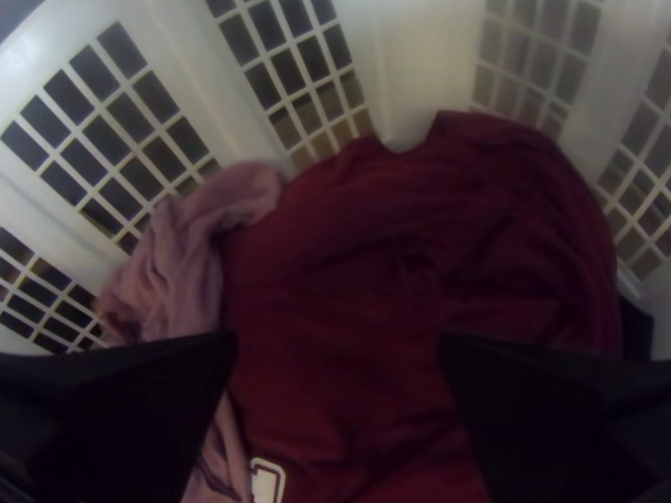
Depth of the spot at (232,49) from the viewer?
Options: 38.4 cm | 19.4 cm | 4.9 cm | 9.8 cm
19.4 cm
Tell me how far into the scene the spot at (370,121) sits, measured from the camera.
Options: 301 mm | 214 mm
301 mm
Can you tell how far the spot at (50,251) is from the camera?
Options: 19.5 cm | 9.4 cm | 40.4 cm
19.5 cm
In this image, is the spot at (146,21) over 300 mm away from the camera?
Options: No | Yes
No
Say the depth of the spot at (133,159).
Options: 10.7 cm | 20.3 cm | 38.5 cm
20.3 cm
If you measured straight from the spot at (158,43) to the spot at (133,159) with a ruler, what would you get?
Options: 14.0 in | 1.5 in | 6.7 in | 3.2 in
3.2 in
